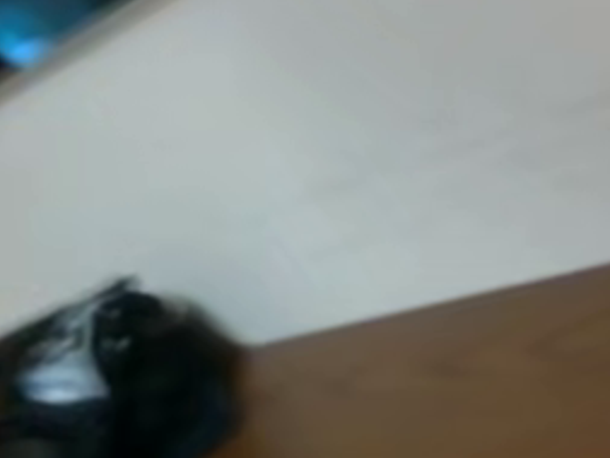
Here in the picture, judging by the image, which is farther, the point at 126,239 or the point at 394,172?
the point at 126,239

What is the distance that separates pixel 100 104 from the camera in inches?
32.21

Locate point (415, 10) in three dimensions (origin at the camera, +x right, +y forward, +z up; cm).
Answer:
(8.8, 61.0, 17.0)

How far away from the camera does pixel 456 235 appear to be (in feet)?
2.256

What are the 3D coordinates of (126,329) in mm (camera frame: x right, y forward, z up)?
(-161, 746, -92)

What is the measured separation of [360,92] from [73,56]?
0.307 meters

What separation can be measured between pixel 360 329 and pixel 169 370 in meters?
0.184

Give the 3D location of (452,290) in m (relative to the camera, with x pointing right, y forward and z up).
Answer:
(0.138, 0.720, -0.057)

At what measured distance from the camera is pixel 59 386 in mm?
720

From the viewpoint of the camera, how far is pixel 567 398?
0.505m

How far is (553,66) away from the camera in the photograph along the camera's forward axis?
1.886 ft

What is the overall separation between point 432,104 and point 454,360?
0.690ft

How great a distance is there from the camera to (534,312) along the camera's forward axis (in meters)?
0.626

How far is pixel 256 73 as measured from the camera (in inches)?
27.96

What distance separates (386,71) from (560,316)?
0.803 feet

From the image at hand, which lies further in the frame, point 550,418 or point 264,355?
point 264,355

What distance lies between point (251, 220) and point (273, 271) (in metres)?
0.060

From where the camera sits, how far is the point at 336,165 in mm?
714

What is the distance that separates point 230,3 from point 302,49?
7.5cm

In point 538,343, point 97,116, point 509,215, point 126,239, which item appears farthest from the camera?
point 126,239

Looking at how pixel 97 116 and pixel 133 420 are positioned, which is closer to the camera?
pixel 133 420

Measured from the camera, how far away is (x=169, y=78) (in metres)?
0.759

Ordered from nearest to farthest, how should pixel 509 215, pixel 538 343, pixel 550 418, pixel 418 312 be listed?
1. pixel 550 418
2. pixel 538 343
3. pixel 509 215
4. pixel 418 312
